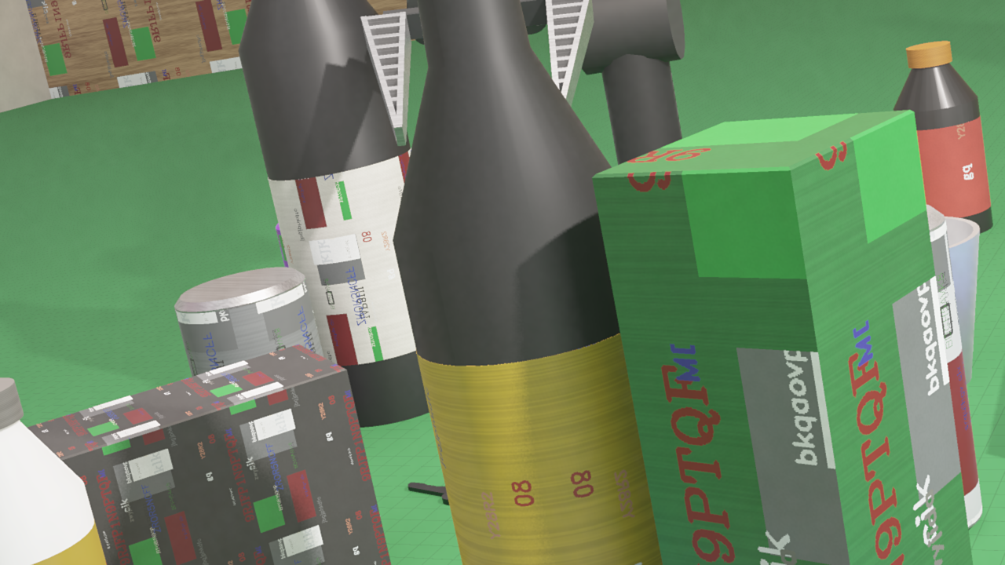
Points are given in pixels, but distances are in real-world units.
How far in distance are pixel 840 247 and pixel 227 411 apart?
0.34 metres

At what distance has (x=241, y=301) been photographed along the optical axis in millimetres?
801

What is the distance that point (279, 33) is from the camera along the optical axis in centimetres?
84.8

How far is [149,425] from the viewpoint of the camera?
63.3 cm

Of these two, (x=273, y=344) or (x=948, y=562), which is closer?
(x=948, y=562)

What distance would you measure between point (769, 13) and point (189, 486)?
2502 mm

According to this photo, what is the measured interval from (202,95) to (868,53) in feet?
7.02

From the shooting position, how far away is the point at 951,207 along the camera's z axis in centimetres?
104.9

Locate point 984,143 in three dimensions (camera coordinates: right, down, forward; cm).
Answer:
(43.8, -12.6, 135.4)

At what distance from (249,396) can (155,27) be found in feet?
13.99

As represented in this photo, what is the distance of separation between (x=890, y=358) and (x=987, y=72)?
1.44m

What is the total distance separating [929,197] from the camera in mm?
1054

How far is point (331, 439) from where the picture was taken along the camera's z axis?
0.66 meters

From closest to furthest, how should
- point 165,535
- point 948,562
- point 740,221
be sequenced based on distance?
point 740,221
point 948,562
point 165,535

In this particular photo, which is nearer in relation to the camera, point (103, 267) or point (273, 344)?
point (273, 344)

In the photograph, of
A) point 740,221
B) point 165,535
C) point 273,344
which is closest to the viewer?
point 740,221

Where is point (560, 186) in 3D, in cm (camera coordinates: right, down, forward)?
(1.7, -2.8, 43.8)

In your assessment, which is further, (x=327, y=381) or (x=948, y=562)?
(x=327, y=381)

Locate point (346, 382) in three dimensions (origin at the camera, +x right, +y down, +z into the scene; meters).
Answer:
(-0.069, 0.044, 0.662)

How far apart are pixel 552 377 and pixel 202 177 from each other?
72.00 inches

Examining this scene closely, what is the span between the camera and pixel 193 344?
0.82m

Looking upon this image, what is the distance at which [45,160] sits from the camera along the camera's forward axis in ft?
9.63

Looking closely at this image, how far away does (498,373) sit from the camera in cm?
44.3
